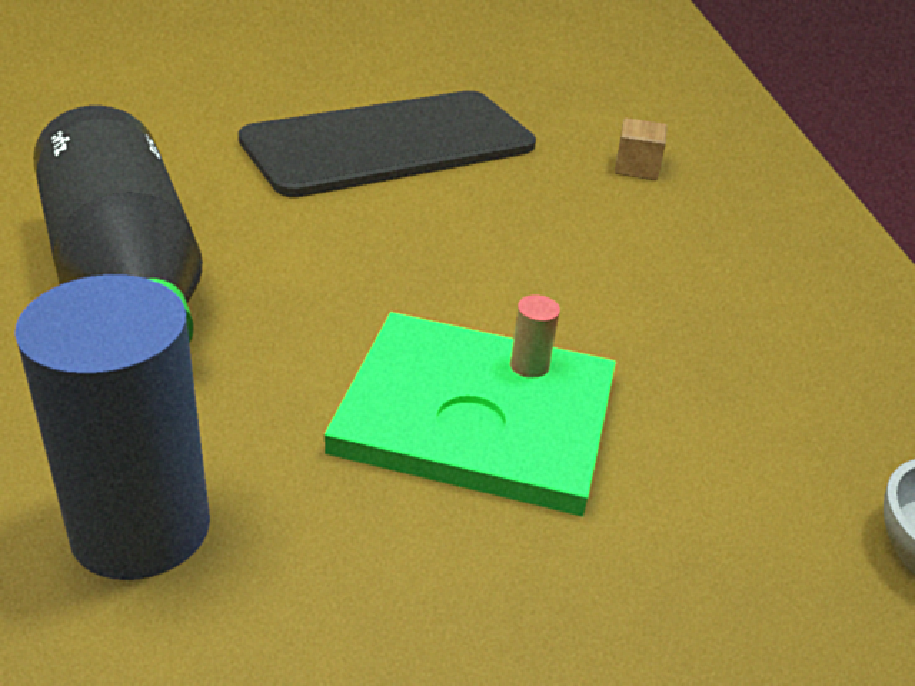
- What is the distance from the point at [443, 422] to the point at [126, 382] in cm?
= 13.3
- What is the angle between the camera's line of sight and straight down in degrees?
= 52
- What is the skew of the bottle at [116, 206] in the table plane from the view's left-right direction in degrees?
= 66
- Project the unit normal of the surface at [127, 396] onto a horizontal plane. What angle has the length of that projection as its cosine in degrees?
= 0
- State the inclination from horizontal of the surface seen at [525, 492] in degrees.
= 90
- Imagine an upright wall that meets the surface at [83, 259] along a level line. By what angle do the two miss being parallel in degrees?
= 35
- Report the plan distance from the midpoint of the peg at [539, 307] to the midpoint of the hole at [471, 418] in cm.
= 4.0
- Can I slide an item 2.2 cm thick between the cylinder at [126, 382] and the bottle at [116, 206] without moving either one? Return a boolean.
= True
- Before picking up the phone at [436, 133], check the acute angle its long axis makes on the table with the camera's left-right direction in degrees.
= 29
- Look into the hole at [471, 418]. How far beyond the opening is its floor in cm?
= 0.4
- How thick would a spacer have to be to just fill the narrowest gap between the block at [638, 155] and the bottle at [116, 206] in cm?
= 23.6
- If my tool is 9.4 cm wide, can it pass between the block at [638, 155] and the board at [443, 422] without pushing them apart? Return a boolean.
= True
